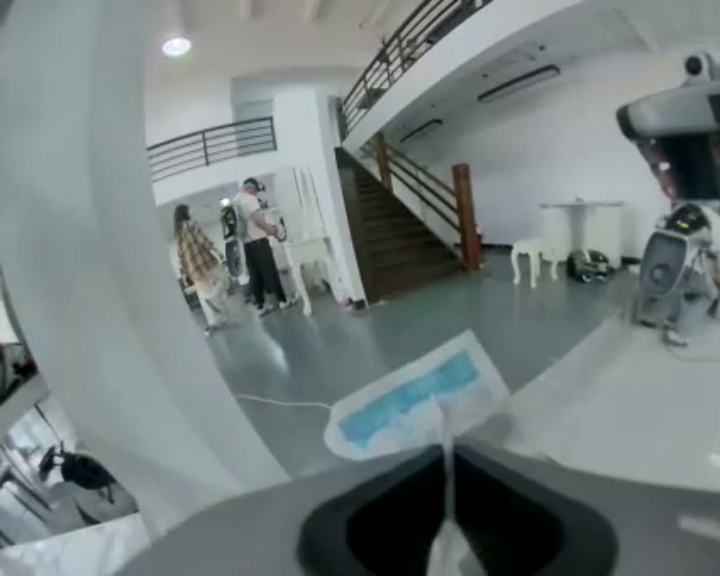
what depth is the surface at (305, 390) at
Answer in meters.
Answer:
I'd estimate 1.45 metres.
what depth is the surface at (461, 288) at
Answer in meters.
Answer:
I'd estimate 2.53 metres.
what depth is the surface at (375, 319) at
Answer in meters.
Answer:
I'd estimate 2.27 metres.
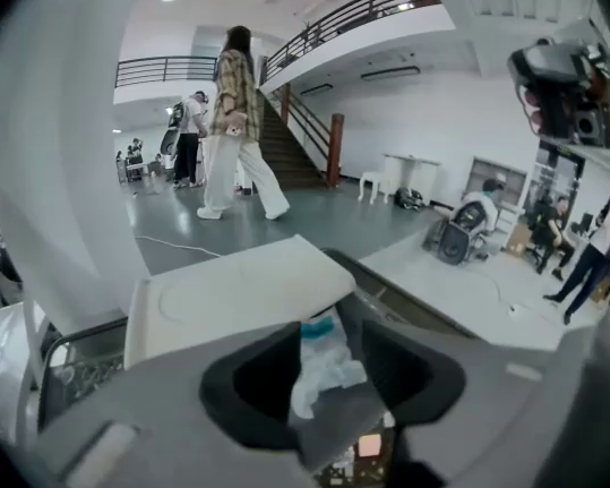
what depth is the surface at (445, 185) at
Answer in meters.
Answer:
I'd estimate 2.43 metres.
what depth is the surface at (435, 188) at
Answer in meters.
Answer:
I'd estimate 2.62 metres.
what depth is the surface at (419, 229) at
Answer in meters.
Answer:
I'd estimate 1.67 metres.
